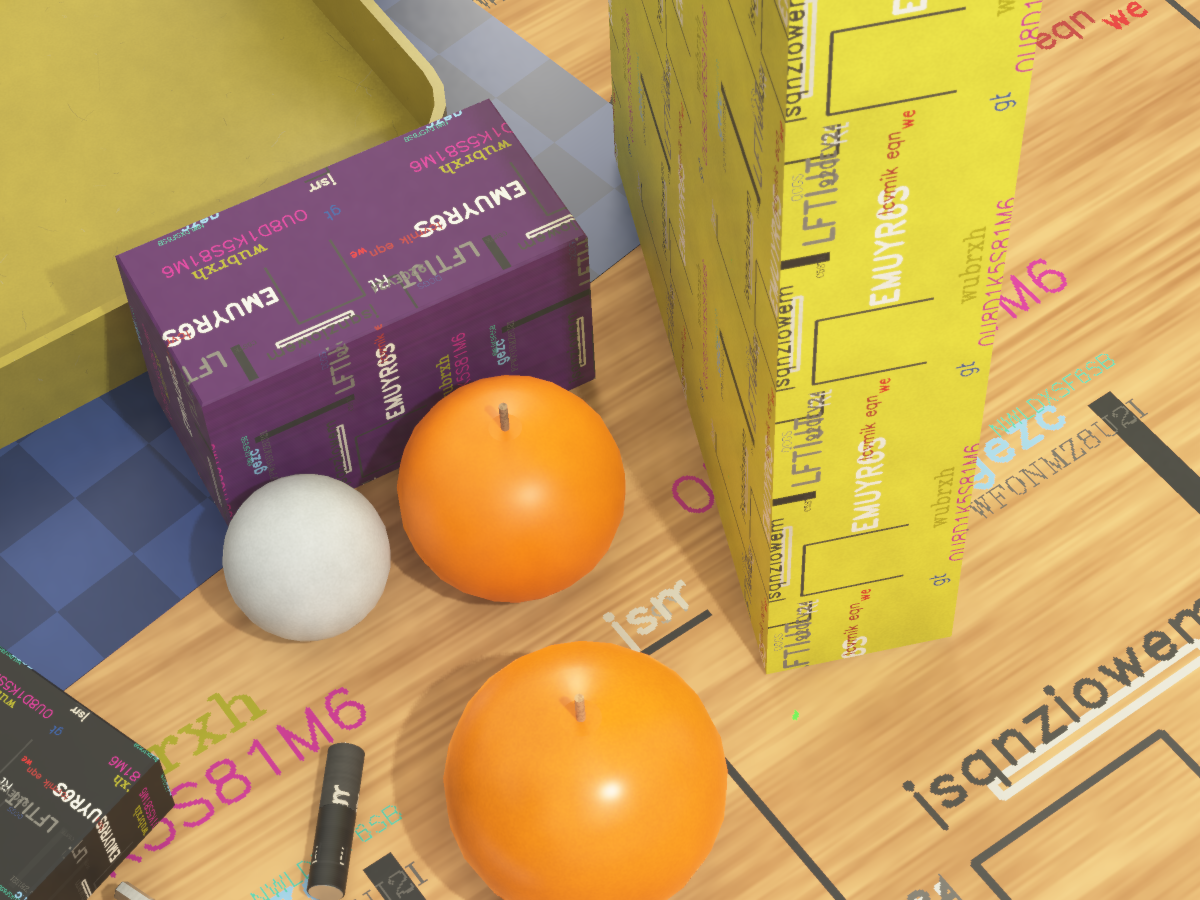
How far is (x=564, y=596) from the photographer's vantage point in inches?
31.15

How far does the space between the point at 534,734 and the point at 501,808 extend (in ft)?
0.067

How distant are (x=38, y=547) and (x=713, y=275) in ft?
0.748

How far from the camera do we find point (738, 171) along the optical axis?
65.3 cm

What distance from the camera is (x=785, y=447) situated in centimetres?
68.1

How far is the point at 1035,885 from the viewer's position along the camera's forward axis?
2.405ft

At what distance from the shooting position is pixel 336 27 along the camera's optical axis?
0.921 m

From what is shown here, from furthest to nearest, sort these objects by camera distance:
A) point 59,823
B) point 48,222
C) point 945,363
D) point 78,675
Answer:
point 48,222 > point 78,675 > point 59,823 > point 945,363

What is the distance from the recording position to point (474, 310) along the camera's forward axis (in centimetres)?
77.8

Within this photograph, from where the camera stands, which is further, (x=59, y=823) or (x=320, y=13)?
(x=320, y=13)

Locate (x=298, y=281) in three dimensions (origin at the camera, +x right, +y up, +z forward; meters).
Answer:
(-0.086, 0.048, 0.772)

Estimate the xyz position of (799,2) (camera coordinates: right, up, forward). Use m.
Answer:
(0.041, 0.092, 0.551)

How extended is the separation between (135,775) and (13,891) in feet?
0.146

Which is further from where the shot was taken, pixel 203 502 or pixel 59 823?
pixel 203 502

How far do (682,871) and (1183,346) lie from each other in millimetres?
254

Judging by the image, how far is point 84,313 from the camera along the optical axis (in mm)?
854

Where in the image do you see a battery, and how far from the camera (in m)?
(336, 822), 0.739 m

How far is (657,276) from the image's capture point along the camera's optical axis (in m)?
0.839

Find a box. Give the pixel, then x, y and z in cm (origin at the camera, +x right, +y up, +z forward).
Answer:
[360, 305], at (-6.8, 4.1, 76.6)
